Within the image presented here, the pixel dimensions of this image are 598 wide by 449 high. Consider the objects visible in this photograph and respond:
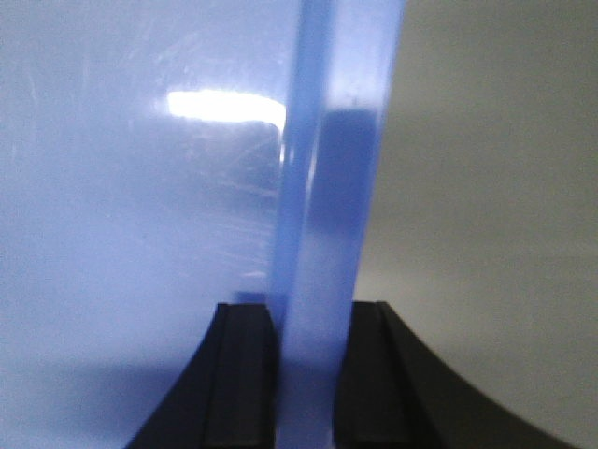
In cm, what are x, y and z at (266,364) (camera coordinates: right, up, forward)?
(-0.6, -3.0, 8.8)

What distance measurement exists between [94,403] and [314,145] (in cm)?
12.1

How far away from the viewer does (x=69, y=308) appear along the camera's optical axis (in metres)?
0.150

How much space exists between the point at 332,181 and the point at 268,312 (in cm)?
3.4

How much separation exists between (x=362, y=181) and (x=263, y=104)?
5.7 cm

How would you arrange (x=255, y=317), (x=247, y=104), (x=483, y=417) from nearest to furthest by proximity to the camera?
(x=483, y=417) < (x=255, y=317) < (x=247, y=104)

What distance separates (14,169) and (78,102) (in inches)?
1.20

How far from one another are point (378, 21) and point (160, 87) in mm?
77

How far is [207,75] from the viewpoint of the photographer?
13.7 cm

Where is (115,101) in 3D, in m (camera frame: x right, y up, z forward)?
(-0.055, 0.032, 0.139)

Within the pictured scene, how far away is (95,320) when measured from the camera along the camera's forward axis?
0.495 ft

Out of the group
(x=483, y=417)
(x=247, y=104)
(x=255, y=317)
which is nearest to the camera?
(x=483, y=417)

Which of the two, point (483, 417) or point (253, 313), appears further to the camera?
point (253, 313)

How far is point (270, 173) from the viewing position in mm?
148

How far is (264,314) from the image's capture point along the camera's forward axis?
0.104m

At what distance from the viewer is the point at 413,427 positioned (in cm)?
7.1

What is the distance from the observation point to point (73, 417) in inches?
6.08

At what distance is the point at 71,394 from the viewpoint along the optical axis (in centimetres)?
15.5

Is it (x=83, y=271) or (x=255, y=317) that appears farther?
(x=83, y=271)

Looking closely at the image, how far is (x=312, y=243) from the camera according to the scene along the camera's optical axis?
0.309 ft

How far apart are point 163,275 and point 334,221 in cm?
8.0

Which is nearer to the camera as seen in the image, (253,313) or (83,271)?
(253,313)

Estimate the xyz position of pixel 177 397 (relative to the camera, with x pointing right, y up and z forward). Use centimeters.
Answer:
(-2.0, -3.1, 7.7)
